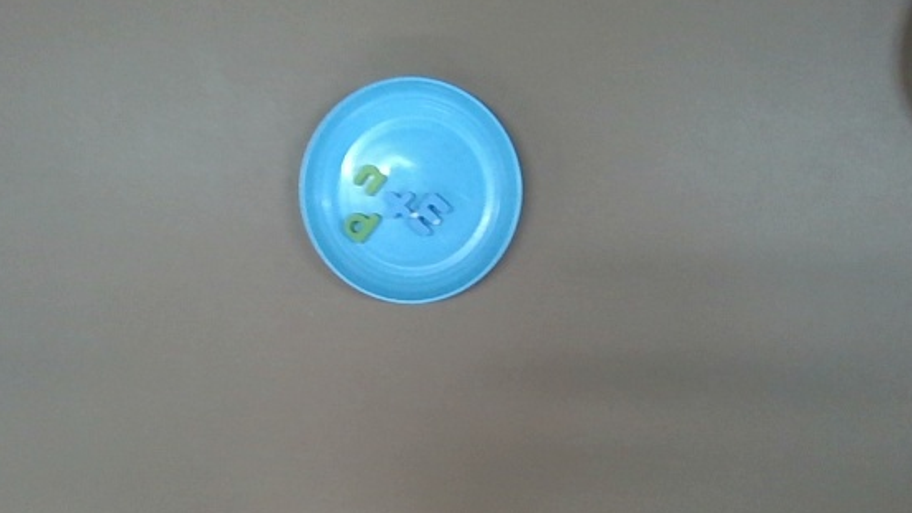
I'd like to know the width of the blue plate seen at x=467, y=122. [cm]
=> 20.1
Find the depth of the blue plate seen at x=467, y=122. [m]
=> 0.572
